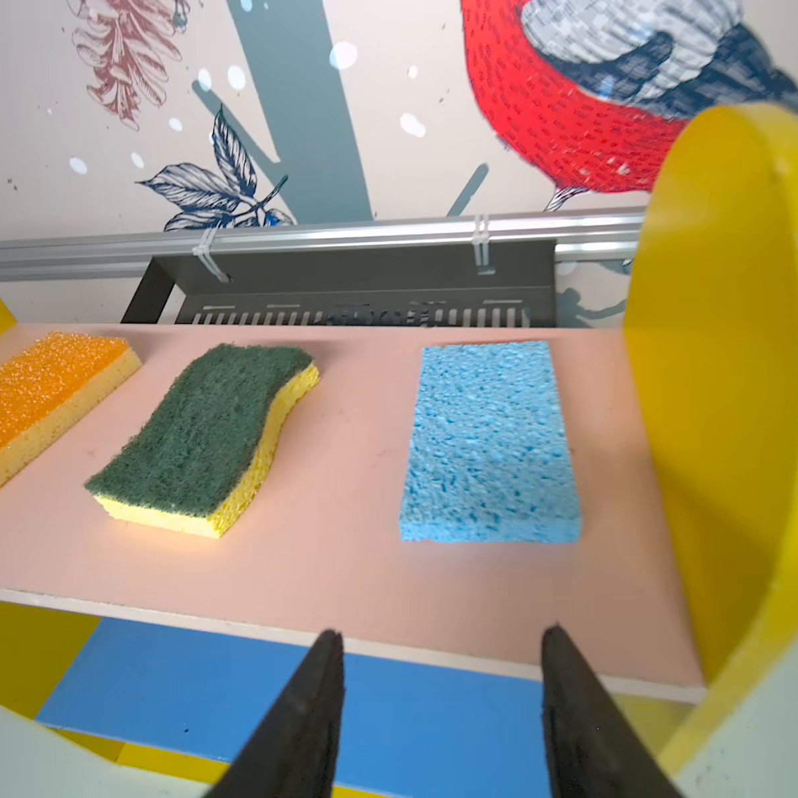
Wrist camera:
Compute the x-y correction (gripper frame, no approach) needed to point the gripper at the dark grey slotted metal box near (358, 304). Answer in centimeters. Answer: Left: 8.1 cm, then down: 4.5 cm
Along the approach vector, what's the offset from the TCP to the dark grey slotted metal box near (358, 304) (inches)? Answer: 15.3 in
